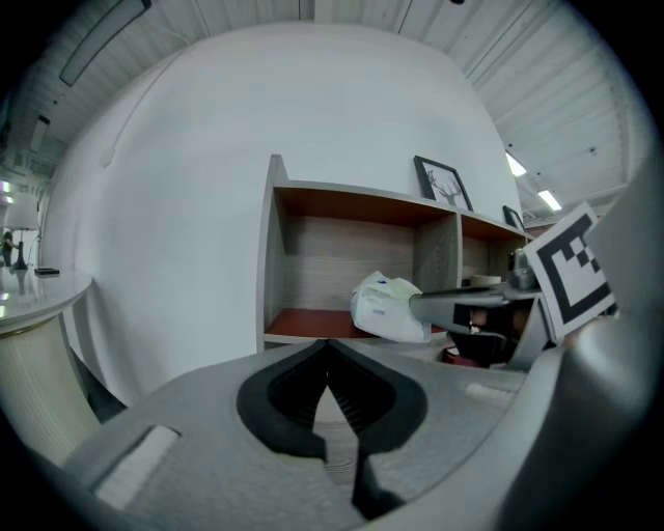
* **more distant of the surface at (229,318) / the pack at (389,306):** The surface at (229,318).
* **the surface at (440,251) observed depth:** 26.5 cm.
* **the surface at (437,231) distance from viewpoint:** 27.1 cm.
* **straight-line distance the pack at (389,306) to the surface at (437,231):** 20.6 cm.
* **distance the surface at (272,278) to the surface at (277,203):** 11.6 cm.
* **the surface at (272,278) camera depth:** 22.9 cm.
